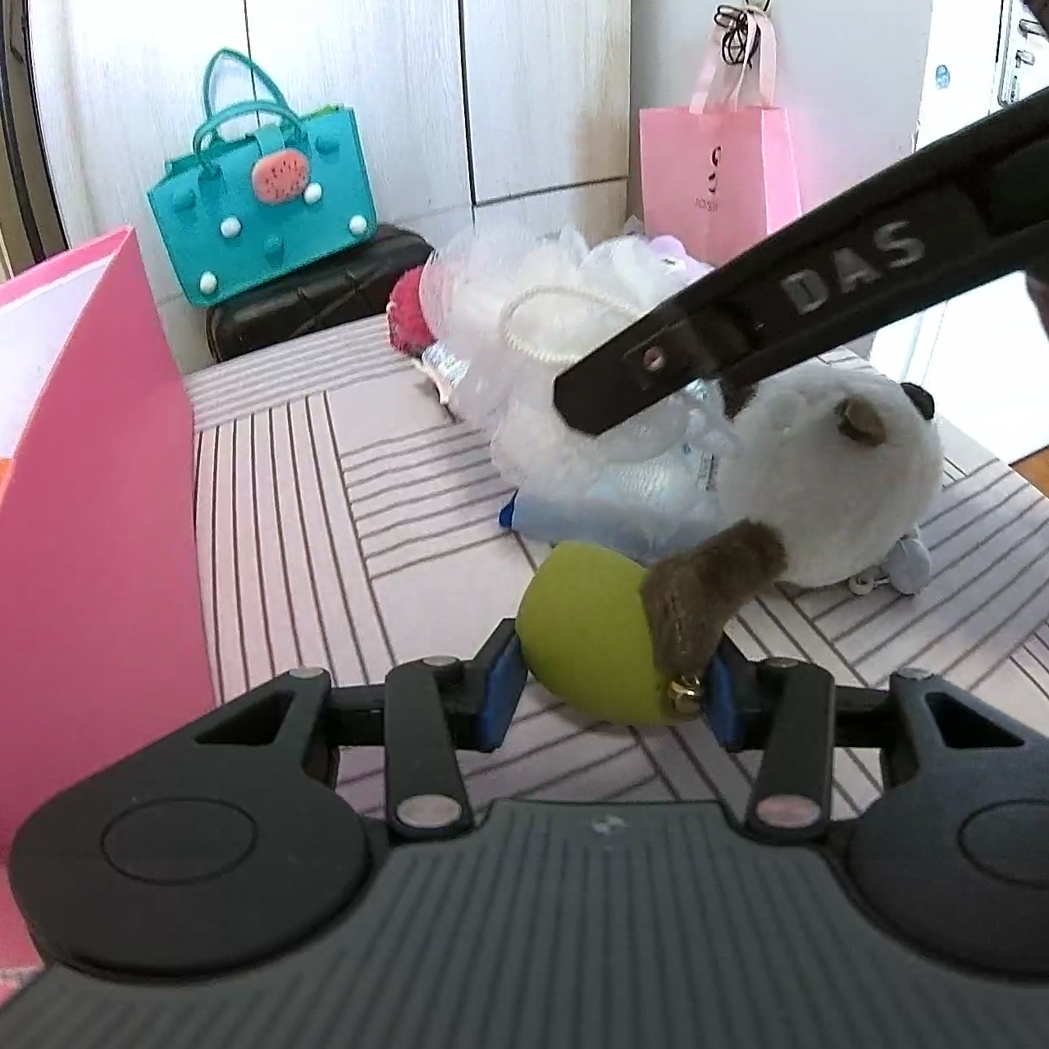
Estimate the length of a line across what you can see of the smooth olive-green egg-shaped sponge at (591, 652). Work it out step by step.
Actual size ≈ 4.6 cm
Edge pixels: (568, 543), (607, 721)
Size in the image = √((607 − 568)² + (721 − 543)²) = 182 px
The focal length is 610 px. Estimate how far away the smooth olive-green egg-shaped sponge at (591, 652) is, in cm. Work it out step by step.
Depth = focal length × actual size / size in the image = 610 × 4.6 / 182 = 15.4 cm
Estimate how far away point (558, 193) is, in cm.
108.4
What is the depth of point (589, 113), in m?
1.01
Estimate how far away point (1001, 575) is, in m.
0.21
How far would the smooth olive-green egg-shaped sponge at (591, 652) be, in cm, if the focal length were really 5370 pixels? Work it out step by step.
Depth = focal length × actual size / size in the image = 5370 × 4.6 / 182 = 135.7 cm
